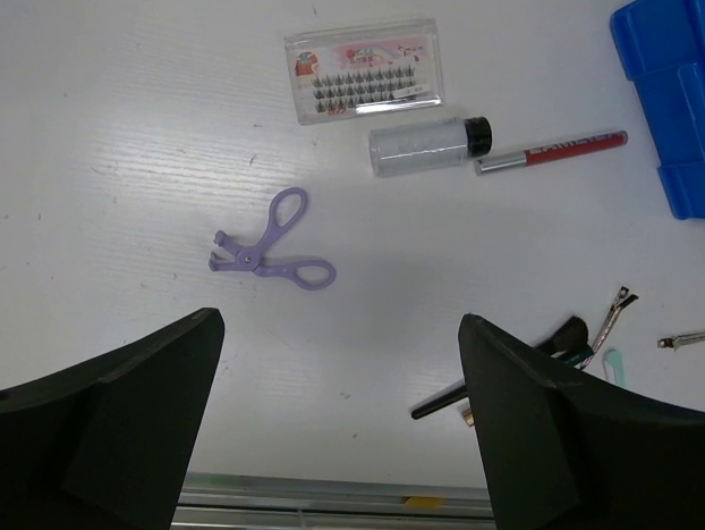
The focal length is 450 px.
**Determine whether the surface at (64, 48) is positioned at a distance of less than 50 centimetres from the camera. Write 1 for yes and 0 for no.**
1

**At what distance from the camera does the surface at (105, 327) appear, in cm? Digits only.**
35.6

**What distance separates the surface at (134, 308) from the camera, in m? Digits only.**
0.356

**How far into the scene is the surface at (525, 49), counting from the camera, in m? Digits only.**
0.360

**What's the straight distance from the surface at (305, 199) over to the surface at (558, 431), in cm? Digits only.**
29.8

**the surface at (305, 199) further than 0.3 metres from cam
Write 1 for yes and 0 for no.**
1

